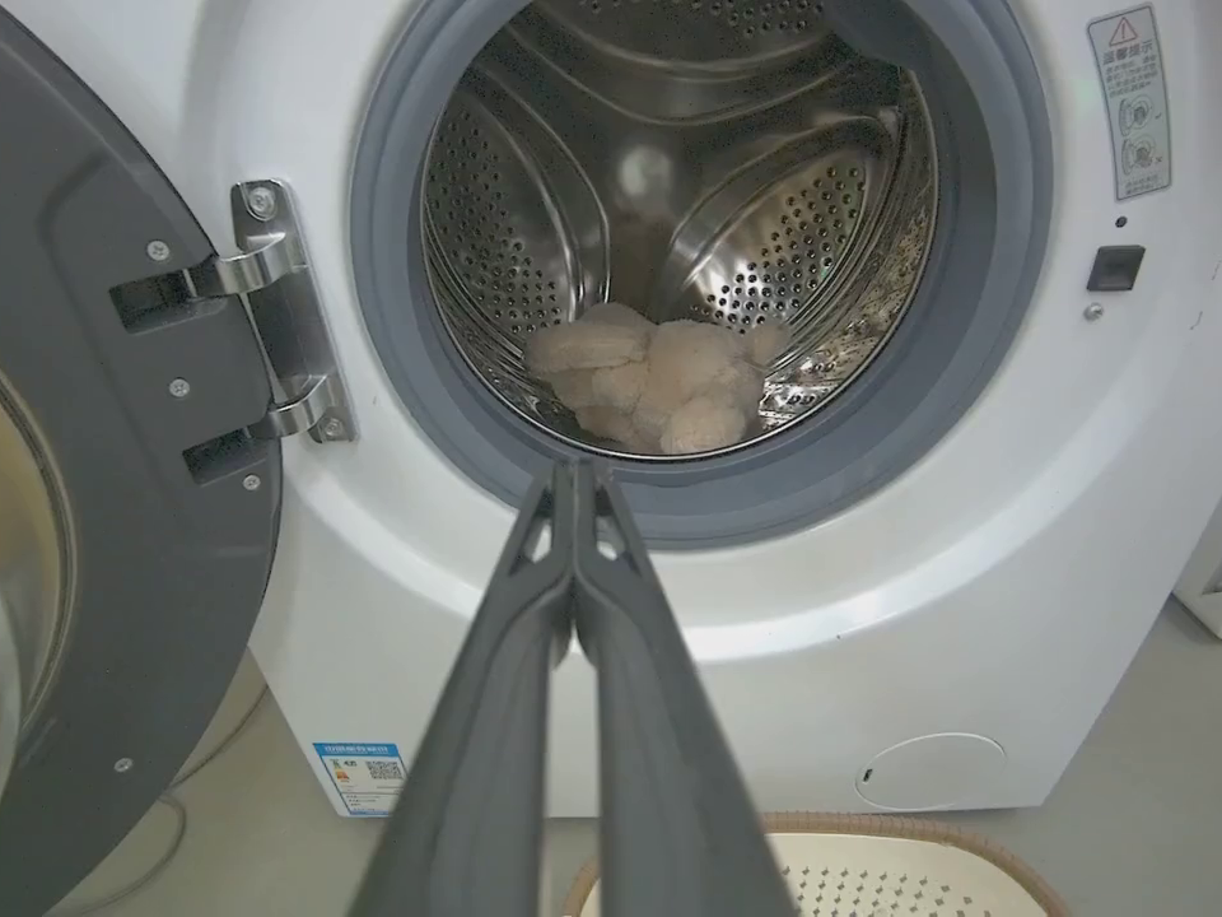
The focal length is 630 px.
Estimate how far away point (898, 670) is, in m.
0.42
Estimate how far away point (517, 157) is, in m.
0.63
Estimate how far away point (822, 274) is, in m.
0.69
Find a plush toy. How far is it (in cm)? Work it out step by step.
Position in the image: (657, 383)
Endpoints: (527, 365), (761, 393)
Size in the image = √((761 − 527)² + (393 − 365)²) = 236 px
Physical size ≈ 20.7 cm
Distance from the camera = focal length × physical size / size in the image = 630 × 20.7 / 236 = 55.3 cm
